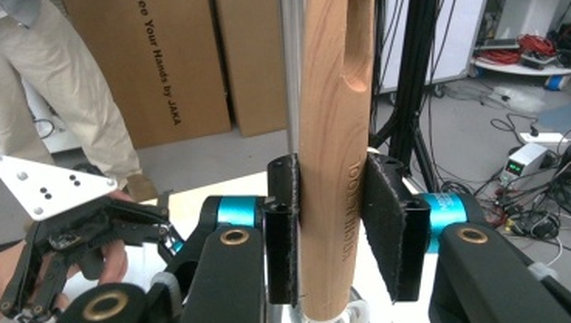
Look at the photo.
The range from the camera to the surface at x=472, y=91 is 7.4ft.
For the surface at x=469, y=33 versus the surface at x=474, y=156, the deeper object is the surface at x=469, y=33.
In this photo, of the surface at x=321, y=84 and the surface at x=123, y=147, the one closer to the camera is the surface at x=321, y=84.
The range from the camera to the surface at x=262, y=42 is 5.5ft.
Seen from the camera, the surface at x=155, y=133 lies at a depth of 6.2ft.
